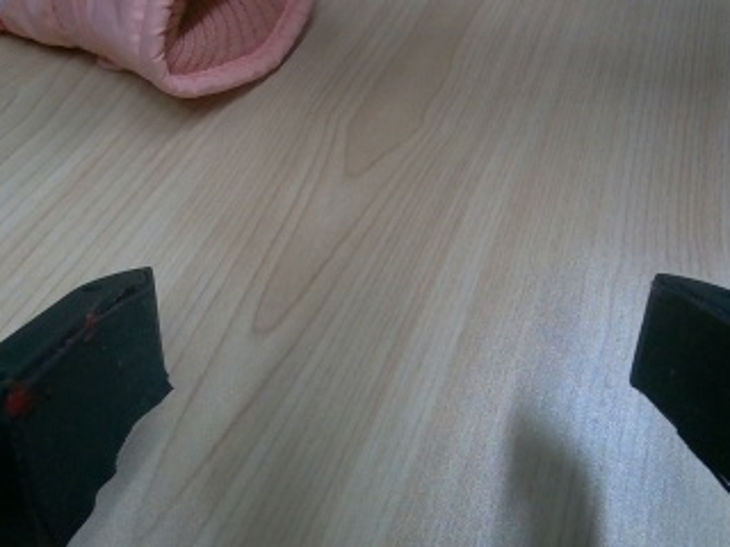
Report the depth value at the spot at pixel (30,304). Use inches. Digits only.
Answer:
5.0
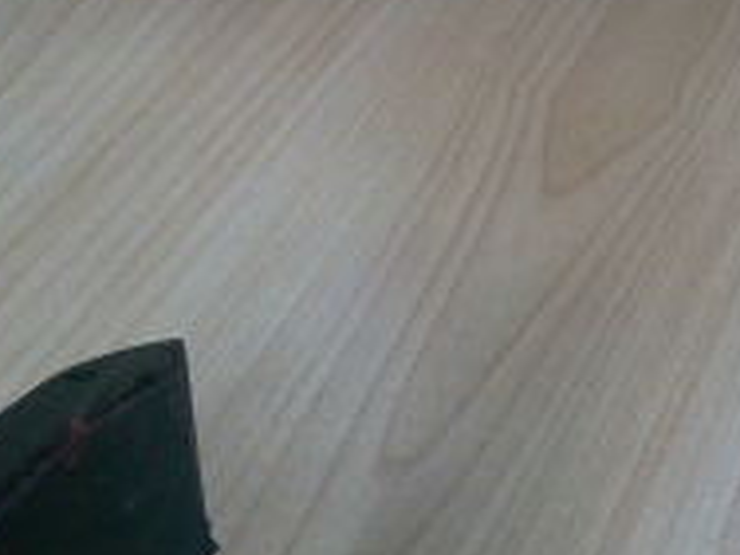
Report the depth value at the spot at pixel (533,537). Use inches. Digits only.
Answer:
4.4
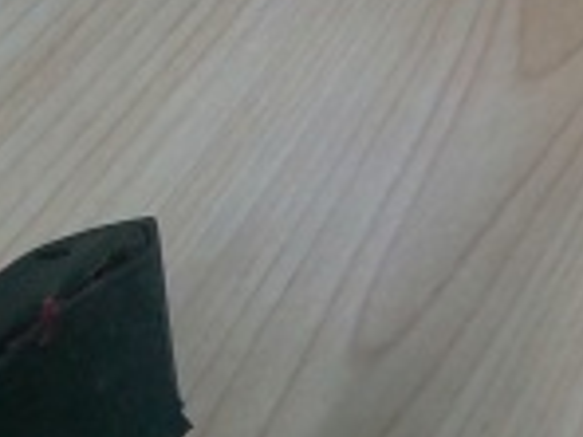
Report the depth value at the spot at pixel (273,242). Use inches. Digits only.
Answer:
5.3
